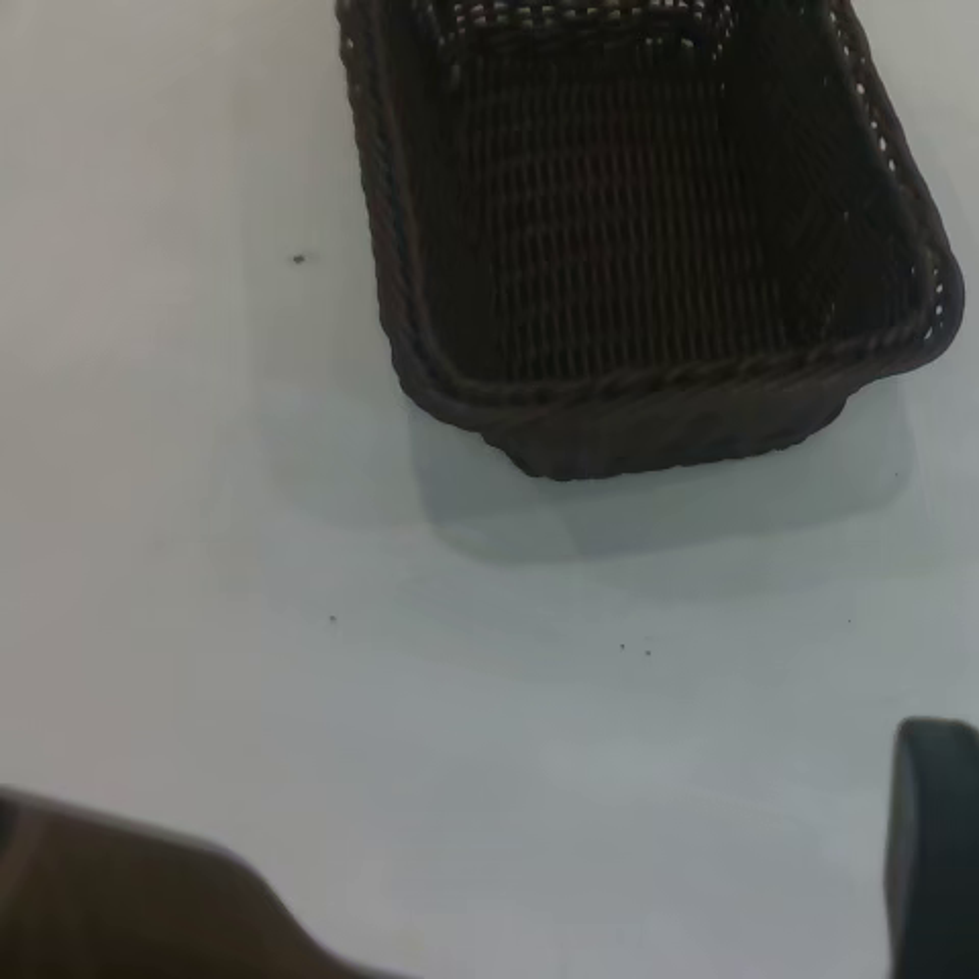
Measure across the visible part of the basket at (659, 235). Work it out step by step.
Real size ~ 18.8 cm
Edges: (376, 252), (917, 174)
Size in the image = sqrt((917 - 376)**2 + (252 - 174)**2) = 547 px
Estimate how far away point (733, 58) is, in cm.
58.4
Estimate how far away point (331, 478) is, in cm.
48.0
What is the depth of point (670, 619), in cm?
46.2
